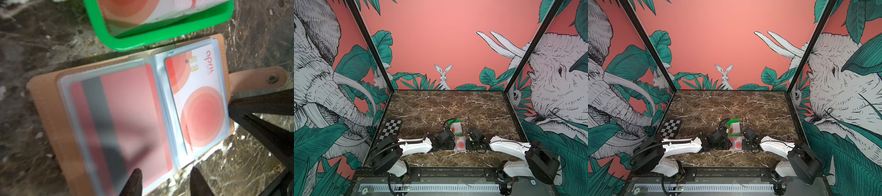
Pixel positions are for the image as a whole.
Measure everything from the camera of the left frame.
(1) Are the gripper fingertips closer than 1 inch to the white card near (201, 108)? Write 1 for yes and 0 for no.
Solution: 0
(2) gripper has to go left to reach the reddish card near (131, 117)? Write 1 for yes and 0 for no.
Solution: 1
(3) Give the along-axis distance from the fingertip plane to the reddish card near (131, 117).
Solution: 2.5 centimetres along the approach axis.
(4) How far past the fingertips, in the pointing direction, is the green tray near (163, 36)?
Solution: It's 2.5 centimetres.
